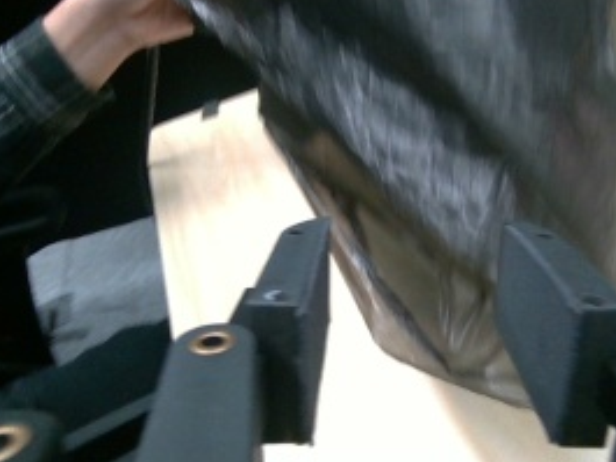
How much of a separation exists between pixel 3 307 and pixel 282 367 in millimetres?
556

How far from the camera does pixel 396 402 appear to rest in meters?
0.26

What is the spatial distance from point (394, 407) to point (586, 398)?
203 millimetres

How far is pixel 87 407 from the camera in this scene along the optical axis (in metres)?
0.42

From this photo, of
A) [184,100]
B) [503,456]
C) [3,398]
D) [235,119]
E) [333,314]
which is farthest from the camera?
[184,100]

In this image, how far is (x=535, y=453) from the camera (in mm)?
219

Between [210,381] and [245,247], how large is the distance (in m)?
0.34

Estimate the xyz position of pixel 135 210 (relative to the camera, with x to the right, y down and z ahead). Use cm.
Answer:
(-46.2, -5.8, 143.5)

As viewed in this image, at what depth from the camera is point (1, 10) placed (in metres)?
1.11

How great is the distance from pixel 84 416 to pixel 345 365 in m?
0.24

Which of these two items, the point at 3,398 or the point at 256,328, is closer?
the point at 256,328

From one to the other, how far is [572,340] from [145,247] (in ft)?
5.57

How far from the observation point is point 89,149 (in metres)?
1.30

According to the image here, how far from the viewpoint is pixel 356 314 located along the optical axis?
313 millimetres

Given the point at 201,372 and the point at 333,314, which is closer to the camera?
the point at 201,372

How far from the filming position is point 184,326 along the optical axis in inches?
13.90

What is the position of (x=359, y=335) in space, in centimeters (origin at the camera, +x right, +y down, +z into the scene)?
(3.1, 6.2, 30.0)

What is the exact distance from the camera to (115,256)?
168.0 centimetres

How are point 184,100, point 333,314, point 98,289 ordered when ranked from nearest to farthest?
point 333,314 → point 184,100 → point 98,289

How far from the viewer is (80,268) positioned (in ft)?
5.51

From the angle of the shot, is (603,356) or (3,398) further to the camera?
(3,398)

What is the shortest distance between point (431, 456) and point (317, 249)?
17.9cm

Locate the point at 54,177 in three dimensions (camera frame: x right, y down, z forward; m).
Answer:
(-0.626, -0.134, 1.331)
